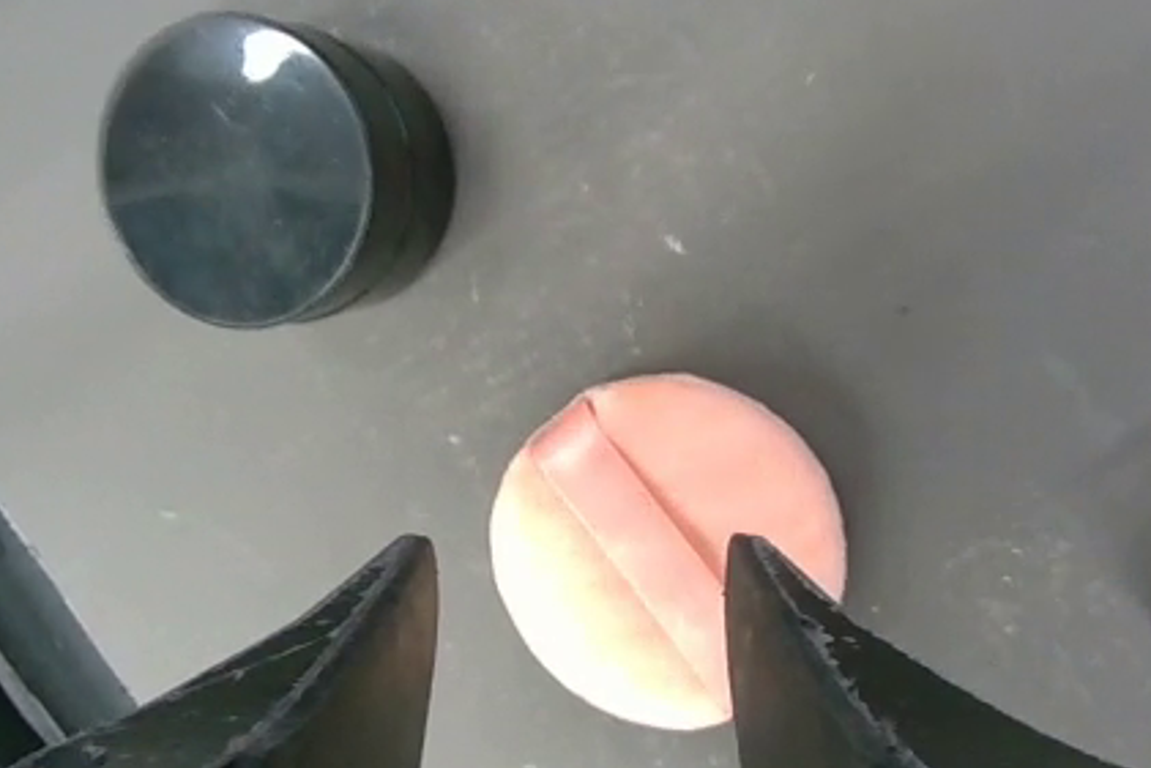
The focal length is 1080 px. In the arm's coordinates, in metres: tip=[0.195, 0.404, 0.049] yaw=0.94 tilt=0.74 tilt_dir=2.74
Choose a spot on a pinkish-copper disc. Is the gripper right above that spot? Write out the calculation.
Pinkish-copper disc: at (627, 493)
Going straight down, the gripper lands at: (612, 517)
Offset right in the picture ≈ 0.003 m
Offset up in the picture ≈ 0.005 m
Picture right, in the arm's axes = (cos(yaw), sin(yaw)) = (cos(0.94), sin(0.94)) = (0.590, 0.808)
Picture up, in the arm's axes = (-sin(yaw), cos(yaw)) = (-0.808, 0.590)
Move = offset right × picture right + offset up × picture up = 0.003 × (0.590, 0.808) + 0.005 × (-0.808, 0.590) = (-0.002, 0.005) m
Target = tip + move = (0.195, 0.404) + (-0.002, 0.005) = (0.193, 0.409) m
Distance to move = √((-0.002)² + 0.005²) = 0.005 m
Lined up (within 0.02 m)? 0.005 < 0.02, so yes
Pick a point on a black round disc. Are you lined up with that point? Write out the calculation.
Black round disc: at (274, 157)
Going straight down, the gripper lands at: (612, 517)
Offset right in the picture ≈ -0.045 m
Offset up in the picture ≈ 0.055 m
Picture right, in the arm's axes = (cos(yaw), sin(yaw)) = (cos(0.94), sin(0.94)) = (0.590, 0.808)
Picture up, in the arm's axes = (-sin(yaw), cos(yaw)) = (-0.808, 0.590)
Move = offset right × picture right + offset up × picture up = -0.045 × (0.590, 0.808) + 0.055 × (-0.808, 0.590) = (-0.071, -0.004) m
Target = tip + move = (0.195, 0.404) + (-0.071, -0.004) = (0.124, 0.400) m
Distance to move = √((-0.071)² + (-0.004)²) = 0.071 m
Lined up (within 0.02 m)? 0.071 ≥ 0.02, so no
